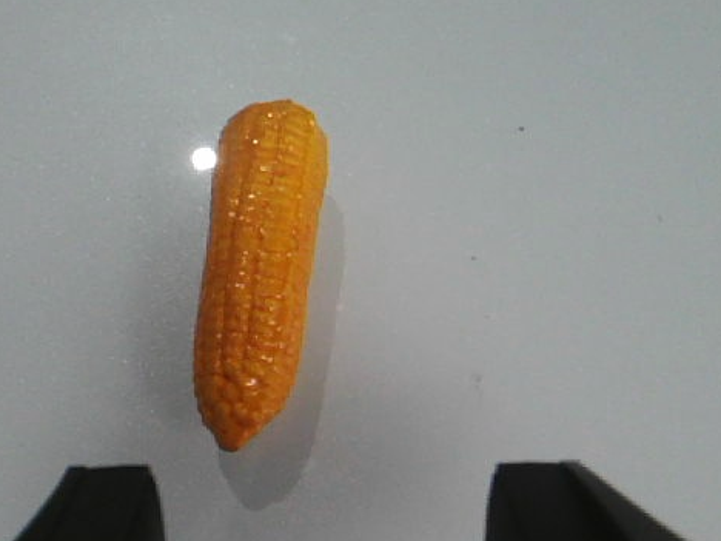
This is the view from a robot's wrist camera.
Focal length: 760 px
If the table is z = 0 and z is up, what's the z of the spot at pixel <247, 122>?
1.6 inches.
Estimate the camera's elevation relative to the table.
11.3 inches.
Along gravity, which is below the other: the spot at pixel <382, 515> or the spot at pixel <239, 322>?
The spot at pixel <382, 515>.
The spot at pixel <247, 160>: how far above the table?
1.7 inches.
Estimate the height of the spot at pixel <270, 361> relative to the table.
1.4 inches.
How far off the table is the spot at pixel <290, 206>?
1.6 inches.
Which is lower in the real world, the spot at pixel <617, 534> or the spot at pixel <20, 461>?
The spot at pixel <20, 461>.
